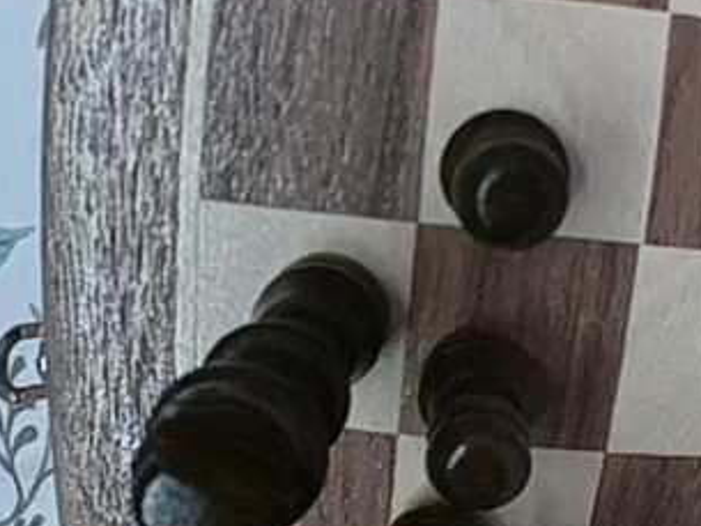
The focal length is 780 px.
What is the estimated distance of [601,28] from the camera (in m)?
0.09

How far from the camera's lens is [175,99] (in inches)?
4.06

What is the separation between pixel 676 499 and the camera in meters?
0.10

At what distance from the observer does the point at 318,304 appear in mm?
94

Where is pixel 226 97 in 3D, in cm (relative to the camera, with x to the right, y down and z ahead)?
(-1.7, -2.2, 10.2)

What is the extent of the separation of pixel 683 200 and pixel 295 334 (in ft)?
0.18

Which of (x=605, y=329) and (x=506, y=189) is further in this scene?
(x=605, y=329)

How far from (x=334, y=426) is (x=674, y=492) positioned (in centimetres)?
6.0

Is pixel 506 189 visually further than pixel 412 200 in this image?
No

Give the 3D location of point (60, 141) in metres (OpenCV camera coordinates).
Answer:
(-0.042, -0.017, 0.107)

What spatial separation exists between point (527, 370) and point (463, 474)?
0.03m

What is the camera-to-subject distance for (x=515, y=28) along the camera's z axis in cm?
9.4

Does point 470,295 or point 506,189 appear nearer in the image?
point 506,189

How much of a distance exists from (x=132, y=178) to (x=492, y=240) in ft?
0.18

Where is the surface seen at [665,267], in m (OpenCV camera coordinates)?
(0.042, 0.001, 0.098)

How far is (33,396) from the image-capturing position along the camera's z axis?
14.6cm

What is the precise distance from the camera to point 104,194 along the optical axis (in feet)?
0.35

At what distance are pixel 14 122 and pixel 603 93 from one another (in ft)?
0.33

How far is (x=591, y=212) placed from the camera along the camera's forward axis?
98 millimetres

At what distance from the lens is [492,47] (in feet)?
0.31

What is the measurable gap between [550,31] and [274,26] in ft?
0.12
